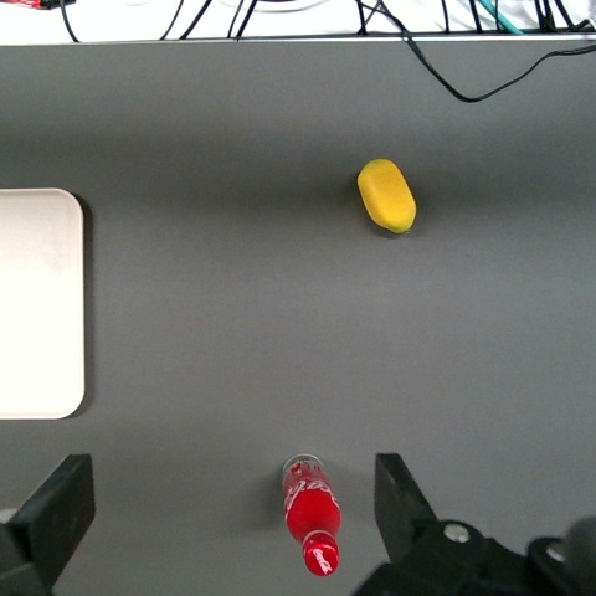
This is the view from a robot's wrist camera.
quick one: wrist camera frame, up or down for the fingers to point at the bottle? down
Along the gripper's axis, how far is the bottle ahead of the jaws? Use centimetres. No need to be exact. about 24 centimetres
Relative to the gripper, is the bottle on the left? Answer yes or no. no
